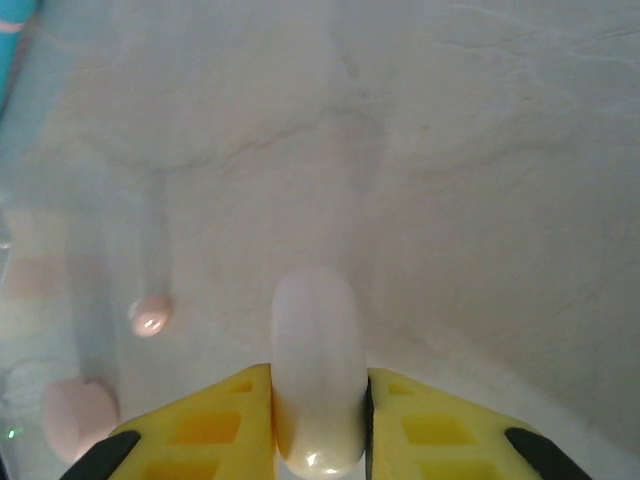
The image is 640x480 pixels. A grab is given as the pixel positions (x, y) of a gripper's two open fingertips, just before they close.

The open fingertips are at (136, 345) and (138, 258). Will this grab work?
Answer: No

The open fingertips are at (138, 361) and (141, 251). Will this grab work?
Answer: No

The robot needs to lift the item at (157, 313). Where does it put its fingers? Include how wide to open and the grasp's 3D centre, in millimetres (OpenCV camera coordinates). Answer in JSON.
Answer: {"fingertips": [[152, 273], [163, 353]], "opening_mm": 41, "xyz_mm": [-80, 36, 199]}

